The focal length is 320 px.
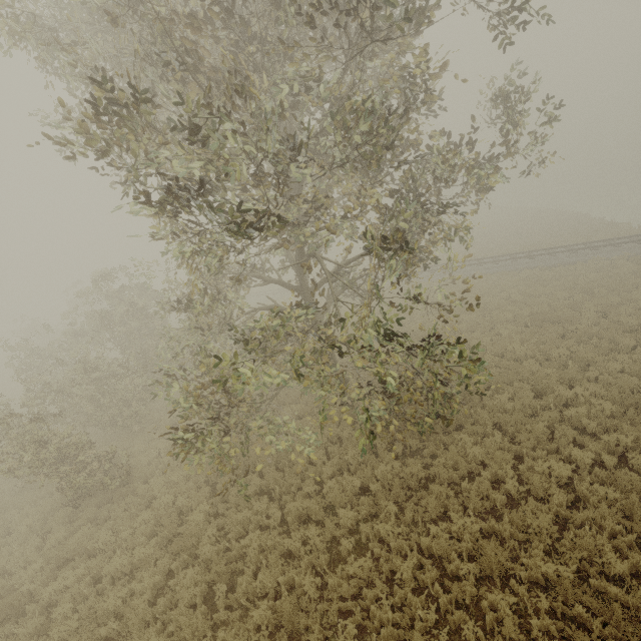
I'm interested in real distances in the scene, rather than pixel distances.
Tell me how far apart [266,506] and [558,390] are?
10296 millimetres

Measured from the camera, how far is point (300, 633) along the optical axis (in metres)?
6.61

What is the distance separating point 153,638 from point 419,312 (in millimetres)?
18534

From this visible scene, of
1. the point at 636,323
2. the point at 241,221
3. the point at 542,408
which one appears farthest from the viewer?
the point at 636,323

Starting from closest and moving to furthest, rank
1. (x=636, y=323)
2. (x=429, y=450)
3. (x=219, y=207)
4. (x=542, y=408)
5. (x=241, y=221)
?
(x=219, y=207) < (x=241, y=221) < (x=429, y=450) < (x=542, y=408) < (x=636, y=323)

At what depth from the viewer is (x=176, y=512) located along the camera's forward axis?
9.81 meters

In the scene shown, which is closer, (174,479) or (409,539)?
(409,539)

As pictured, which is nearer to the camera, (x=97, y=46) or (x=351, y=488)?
(x=97, y=46)

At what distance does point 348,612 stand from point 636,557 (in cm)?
573

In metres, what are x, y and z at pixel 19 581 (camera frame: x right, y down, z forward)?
(-8.66, 7.51, 9.23)

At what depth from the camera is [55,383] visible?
14.9 metres

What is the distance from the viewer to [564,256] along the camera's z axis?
23.1m

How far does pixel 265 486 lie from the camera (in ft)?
34.2

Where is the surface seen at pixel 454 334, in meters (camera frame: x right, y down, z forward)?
(7.10, 0.72, 17.02)

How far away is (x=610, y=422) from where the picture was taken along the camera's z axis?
9266 millimetres

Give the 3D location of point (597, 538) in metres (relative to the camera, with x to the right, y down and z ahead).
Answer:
(5.62, 4.42, 6.50)

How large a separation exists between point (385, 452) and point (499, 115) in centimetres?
1065

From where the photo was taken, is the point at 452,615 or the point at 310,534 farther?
the point at 310,534

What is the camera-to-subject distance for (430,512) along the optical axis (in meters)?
7.98

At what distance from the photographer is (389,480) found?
9.56 metres

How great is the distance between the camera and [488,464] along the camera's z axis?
9078mm
